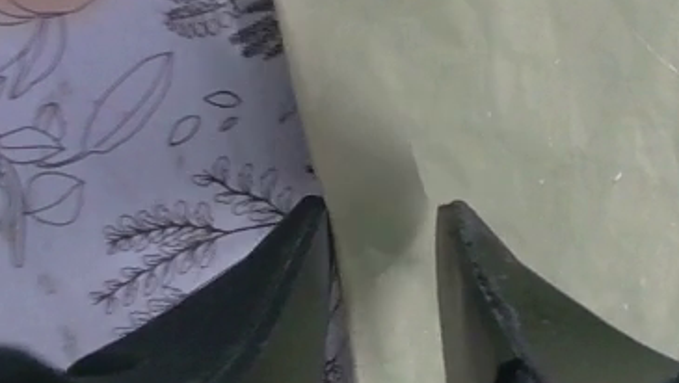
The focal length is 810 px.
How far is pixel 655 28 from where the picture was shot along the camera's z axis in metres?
0.187

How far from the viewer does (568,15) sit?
0.561 ft

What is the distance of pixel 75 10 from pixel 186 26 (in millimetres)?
19

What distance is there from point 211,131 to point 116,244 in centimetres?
2.5

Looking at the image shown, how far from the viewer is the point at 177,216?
0.471 ft

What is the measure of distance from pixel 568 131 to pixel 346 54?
63mm

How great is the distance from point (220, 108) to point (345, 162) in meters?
0.027

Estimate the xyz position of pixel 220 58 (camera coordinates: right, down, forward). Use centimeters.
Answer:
(-2.0, -2.3, 13.9)

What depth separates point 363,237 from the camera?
16.1cm

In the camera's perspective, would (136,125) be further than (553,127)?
No

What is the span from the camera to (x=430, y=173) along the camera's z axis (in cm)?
16.4

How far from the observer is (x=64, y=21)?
4.81 inches

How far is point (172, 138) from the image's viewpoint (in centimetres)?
13.8

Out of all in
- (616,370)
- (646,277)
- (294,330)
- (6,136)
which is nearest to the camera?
(616,370)

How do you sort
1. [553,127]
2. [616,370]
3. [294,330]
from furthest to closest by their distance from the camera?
1. [553,127]
2. [294,330]
3. [616,370]

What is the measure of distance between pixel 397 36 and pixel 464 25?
0.016m

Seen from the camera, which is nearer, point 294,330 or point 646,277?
point 294,330

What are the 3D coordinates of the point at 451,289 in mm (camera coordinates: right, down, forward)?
(18, 15, 129)

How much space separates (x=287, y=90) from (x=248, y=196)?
0.068ft

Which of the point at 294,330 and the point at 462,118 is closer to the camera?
the point at 294,330

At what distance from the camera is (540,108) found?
0.571ft

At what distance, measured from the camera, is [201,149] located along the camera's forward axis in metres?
0.142

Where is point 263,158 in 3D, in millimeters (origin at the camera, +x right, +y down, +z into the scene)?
(-14, -6, 150)
